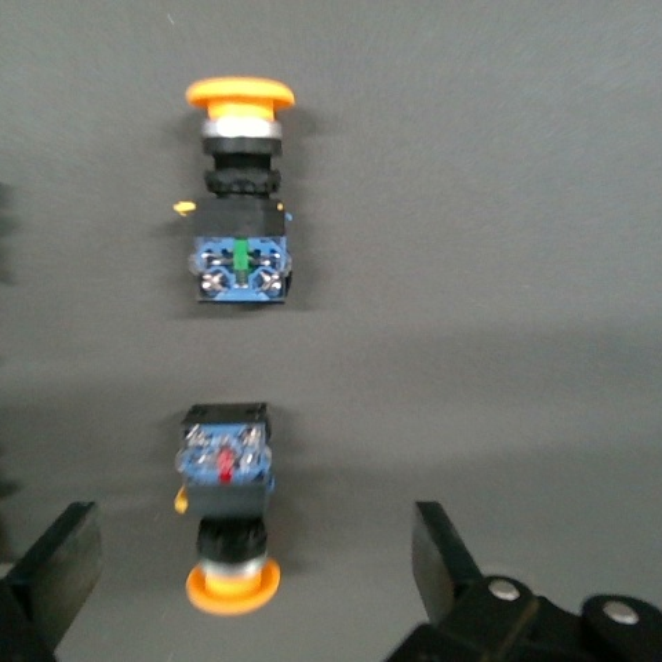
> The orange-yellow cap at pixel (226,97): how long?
Approximately 4 cm.
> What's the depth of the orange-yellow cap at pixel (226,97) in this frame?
Approximately 18 cm.
